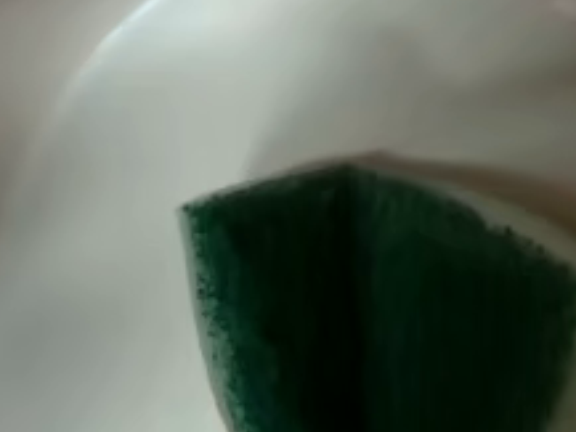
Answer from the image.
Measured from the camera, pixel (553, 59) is 9.1 cm away.
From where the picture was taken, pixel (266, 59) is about 10.5 cm away.
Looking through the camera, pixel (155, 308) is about 11.4 cm away.
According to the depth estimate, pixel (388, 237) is 8.8 cm from the camera.
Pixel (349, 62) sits 10.1 cm from the camera.
